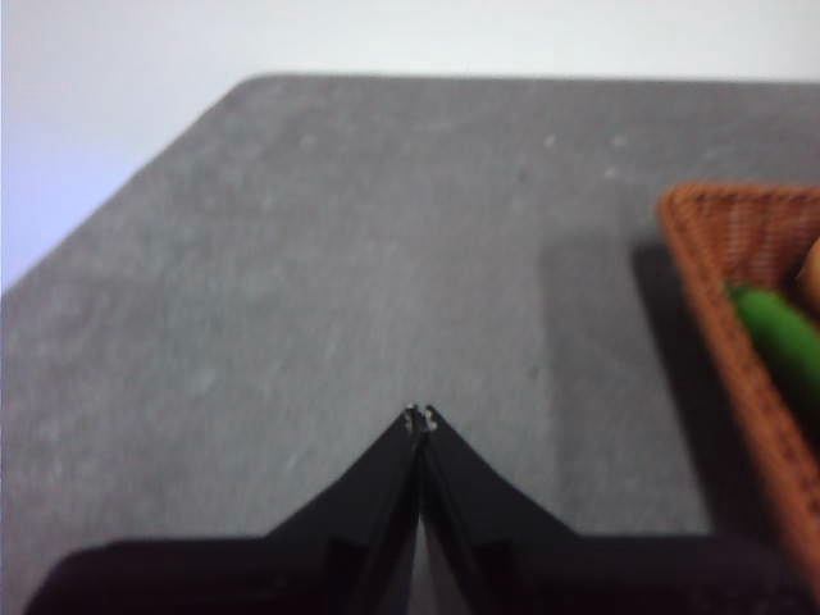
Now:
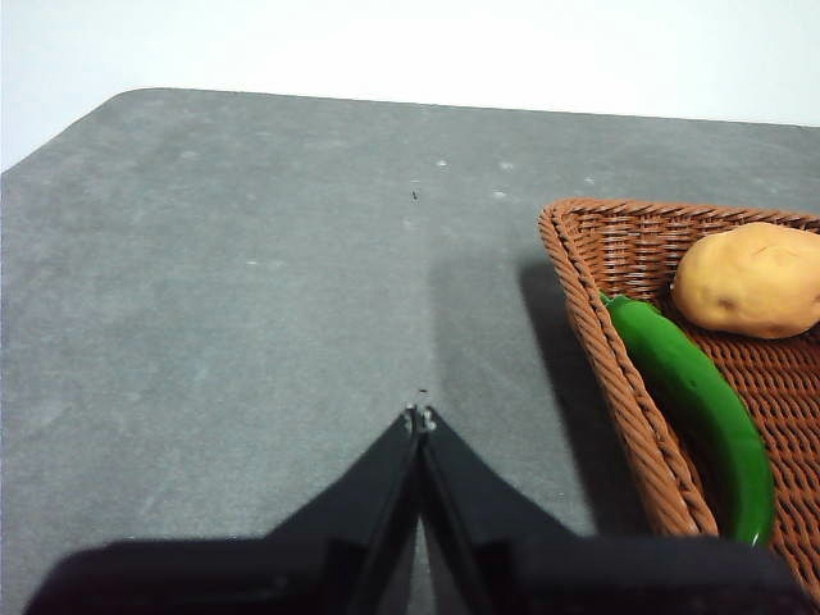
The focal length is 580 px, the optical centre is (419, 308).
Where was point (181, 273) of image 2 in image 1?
[308, 255]
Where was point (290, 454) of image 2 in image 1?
hidden
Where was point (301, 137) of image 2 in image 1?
[410, 119]
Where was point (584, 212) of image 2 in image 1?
[706, 197]
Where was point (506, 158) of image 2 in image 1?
[618, 133]
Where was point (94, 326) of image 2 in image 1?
[237, 303]
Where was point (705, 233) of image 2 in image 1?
out of view
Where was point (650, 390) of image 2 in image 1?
[772, 383]
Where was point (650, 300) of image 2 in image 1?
[774, 289]
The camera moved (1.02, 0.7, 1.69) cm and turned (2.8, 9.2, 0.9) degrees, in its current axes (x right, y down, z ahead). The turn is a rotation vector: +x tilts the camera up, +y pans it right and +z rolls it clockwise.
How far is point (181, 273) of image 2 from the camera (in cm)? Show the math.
Match in image 1: (308, 255)
Lens distortion: small
Corrected for the turn = (308, 255) rotated by (-2.8, -9.2, -0.9) degrees = (207, 284)
Shift in x = 207 - 181 = 26 px
Pixels from centre = 207 - 419 = -212 px
Depth = (focal length × move right - pixels from centre × move ahead) / shift = (580 × 1.02 - (-212) × 1.69) / 26 = (591.6 - (-358.28)) / 26 = 949.88 / 26 = 36.5 cm
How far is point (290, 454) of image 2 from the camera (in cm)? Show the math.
Match in image 1: hidden, so can't triangulate
Estimated depth ≈ 26.1 cm
